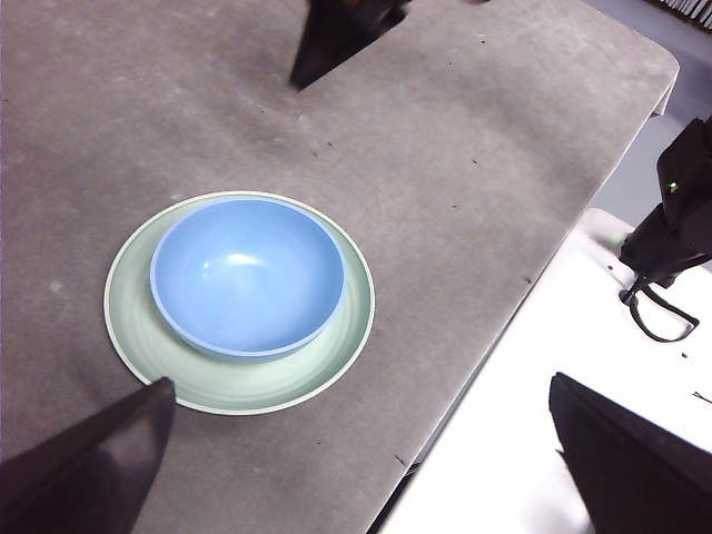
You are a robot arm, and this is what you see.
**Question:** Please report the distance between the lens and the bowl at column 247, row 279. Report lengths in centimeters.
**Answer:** 41.5 cm.

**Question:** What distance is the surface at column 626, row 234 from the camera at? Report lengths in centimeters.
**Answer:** 54.6 cm.

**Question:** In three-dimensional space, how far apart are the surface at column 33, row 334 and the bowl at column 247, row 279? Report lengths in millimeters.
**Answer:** I get 154 mm.

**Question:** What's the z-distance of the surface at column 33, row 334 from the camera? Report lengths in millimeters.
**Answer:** Roughly 362 mm from the viewpoint.

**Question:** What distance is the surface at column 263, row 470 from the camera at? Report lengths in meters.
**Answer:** 0.343 m, roughly.

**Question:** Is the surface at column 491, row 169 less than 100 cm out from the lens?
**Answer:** yes

